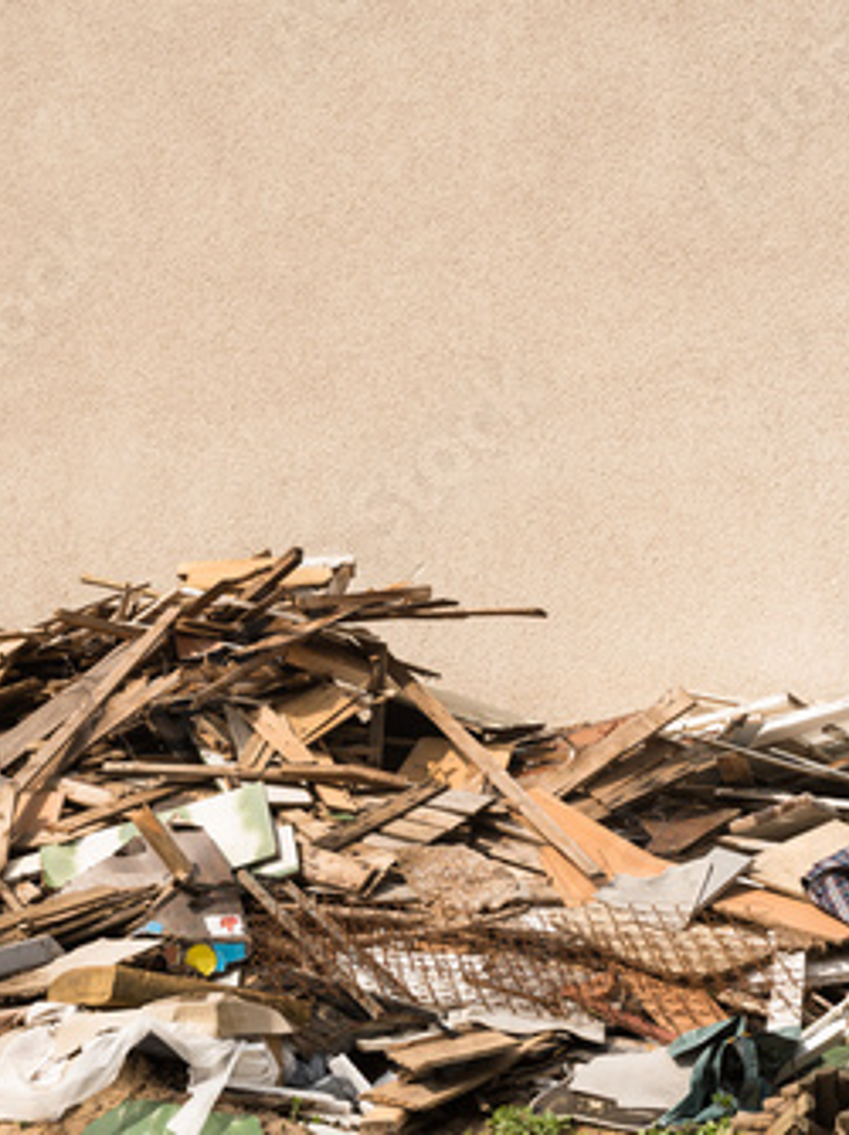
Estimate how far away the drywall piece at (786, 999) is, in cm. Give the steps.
Opposite edges: (796, 951), (788, 1036)
True size ≈ 33.6 cm
Apparent size = √((796 − 788)² + (1036 − 951)²) = 85 px
Focal length ≈ 1550 px
Distance = focal length × true size ÷ apparent size = 1550 × 33.6 ÷ 85 = 612.7 cm
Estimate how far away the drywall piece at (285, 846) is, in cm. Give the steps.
Opposite edges: (279, 823), (279, 879)
True size ≈ 24.3 cm
Apparent size = 879 − 823 = 56 px
Distance = focal length × true size ÷ apparent size = 1550 × 24.3 ÷ 56 = 672.6 cm
